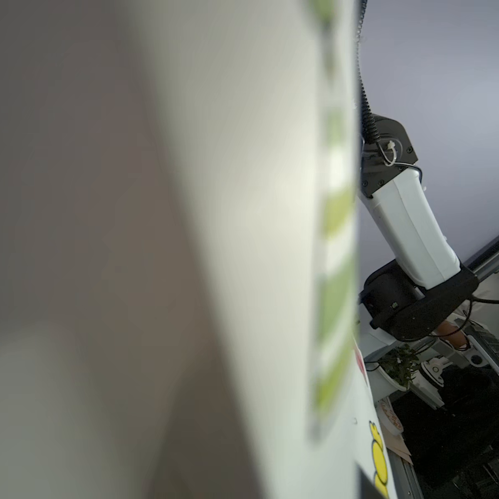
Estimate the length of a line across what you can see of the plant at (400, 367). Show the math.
Real span ≈ 9.2 cm
Endpoints: (390, 376), (415, 354)
Span in the image = sqrt((415 - 390)^2 + (376 - 354)^2) = 33 px
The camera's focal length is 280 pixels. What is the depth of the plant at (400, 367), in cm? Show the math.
Depth = focal length * real span / span in the image = 280 * 9.2 / 33 = 78.1 cm
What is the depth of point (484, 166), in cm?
59.9
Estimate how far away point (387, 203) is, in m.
0.30
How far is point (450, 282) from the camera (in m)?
0.36
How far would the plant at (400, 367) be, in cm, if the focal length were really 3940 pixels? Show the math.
Depth = focal length * real span / span in the image = 3940 * 9.2 / 33 = 1098.4 cm
